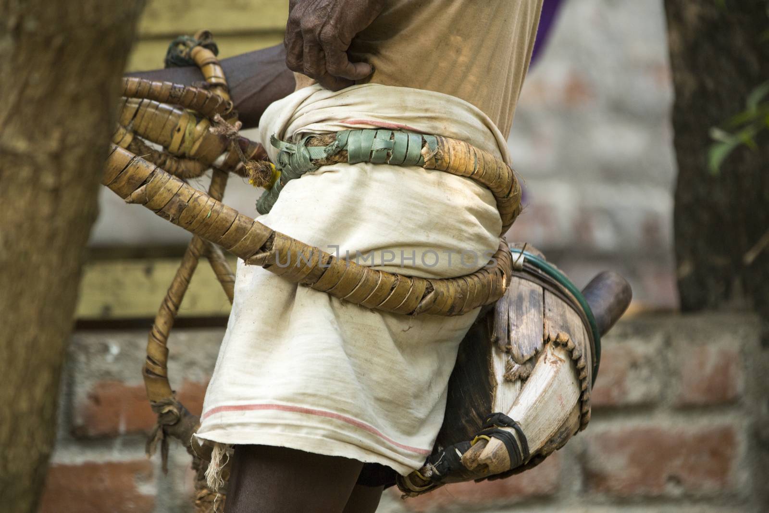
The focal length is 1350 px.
Estimate depth: the green rubber tubing at pixel [573, 292]. (Unit: meters) Reply in plain English.
Answer:
Somewhere near 1.67 meters.
Do you know how wide the green rubber tubing at pixel [573, 292] is? (Unit: meters) Reply in plain English.
Answer:
That'd be about 0.01 meters.
